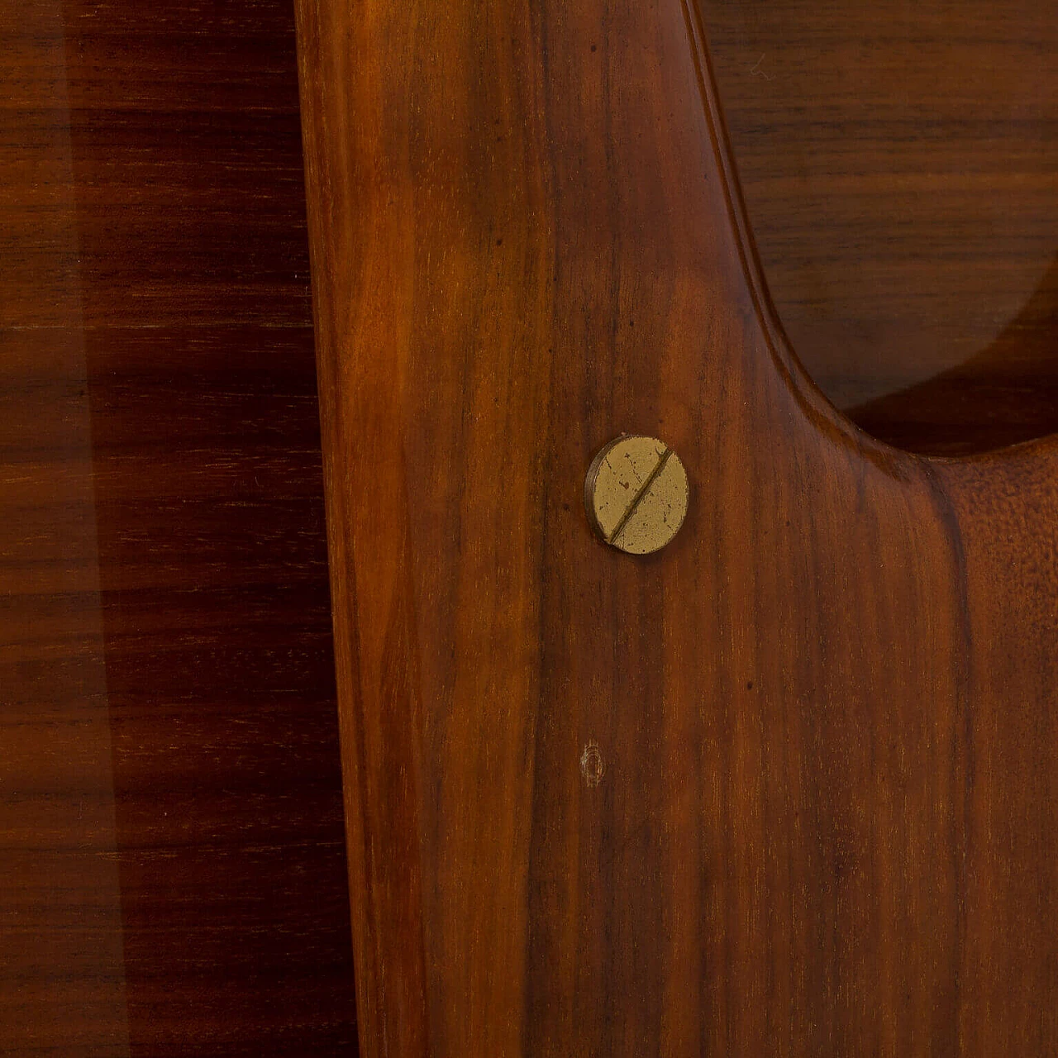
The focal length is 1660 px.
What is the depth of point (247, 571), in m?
0.23
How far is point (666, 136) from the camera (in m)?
0.20
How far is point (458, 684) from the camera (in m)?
0.19
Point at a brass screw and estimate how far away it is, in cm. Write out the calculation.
Location: (636, 494)
Edges: (634, 435), (638, 554)
Apparent span = √((638 - 634)² + (554 - 435)²) = 119 px
True span ≈ 1.4 cm
Depth = focal length · true span / apparent span = 1660 · 1.4 / 119 = 19.5 cm
